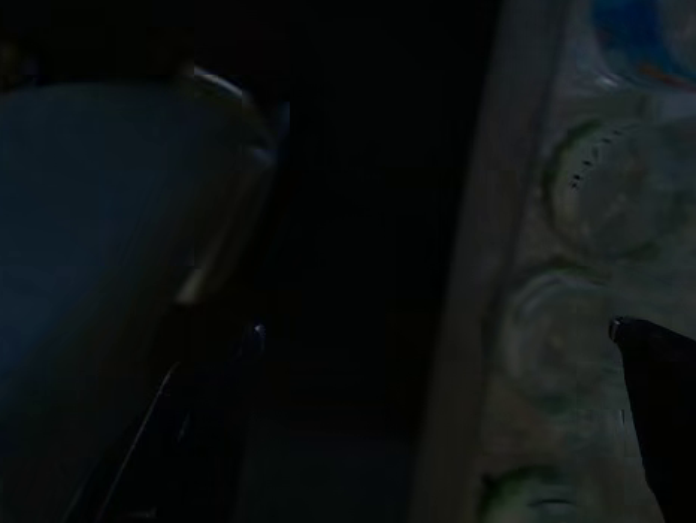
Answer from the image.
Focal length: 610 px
The distance between the lens and the spot at [224, 347] is 9.9 centimetres.
From the spot at [179, 429] to the spot at [212, 404] it is 0.8 centimetres.
Along the camera's viewing axis, the spot at [178, 377] is 8.9 centimetres out.
